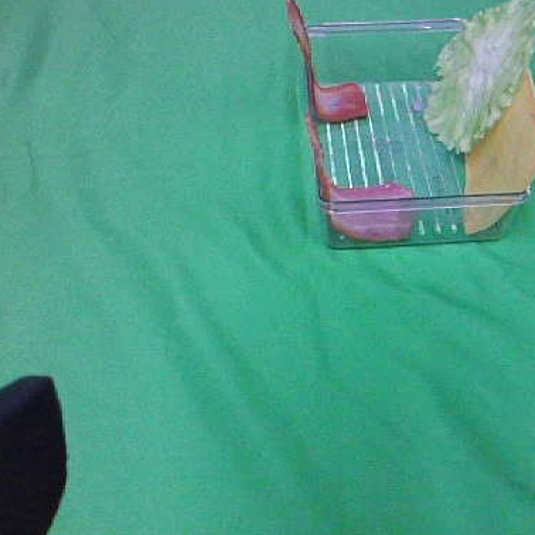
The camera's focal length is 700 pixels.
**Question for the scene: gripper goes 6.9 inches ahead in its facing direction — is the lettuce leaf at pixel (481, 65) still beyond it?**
yes

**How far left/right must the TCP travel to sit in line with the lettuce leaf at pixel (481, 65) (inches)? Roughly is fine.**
4 to the right

